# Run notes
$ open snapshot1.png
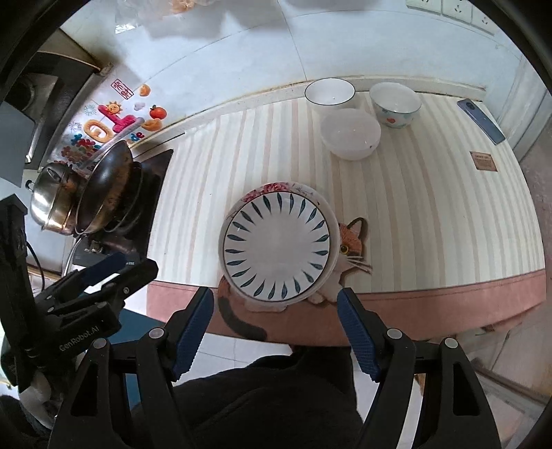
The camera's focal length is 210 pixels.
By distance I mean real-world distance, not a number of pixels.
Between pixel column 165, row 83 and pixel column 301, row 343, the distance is 65.6 centimeters.
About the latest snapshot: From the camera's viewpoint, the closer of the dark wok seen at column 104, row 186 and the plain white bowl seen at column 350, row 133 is the plain white bowl.
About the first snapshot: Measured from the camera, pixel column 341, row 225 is 34.5 centimeters away.
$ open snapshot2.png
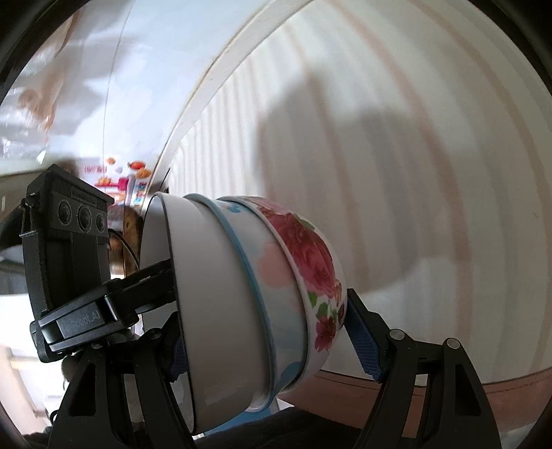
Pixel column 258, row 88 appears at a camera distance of 25.4 centimeters.
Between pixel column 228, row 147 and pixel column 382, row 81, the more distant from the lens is pixel column 228, row 147.
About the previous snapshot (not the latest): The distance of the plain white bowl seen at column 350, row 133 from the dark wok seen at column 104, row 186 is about 74.2 centimeters.
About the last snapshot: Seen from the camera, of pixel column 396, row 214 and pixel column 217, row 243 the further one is pixel column 396, row 214.
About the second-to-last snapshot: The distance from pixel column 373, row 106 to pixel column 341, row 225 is 26.3 centimeters.
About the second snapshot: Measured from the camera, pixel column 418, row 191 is 12.8 centimeters away.
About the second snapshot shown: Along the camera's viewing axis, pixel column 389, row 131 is 13.9 centimeters out.
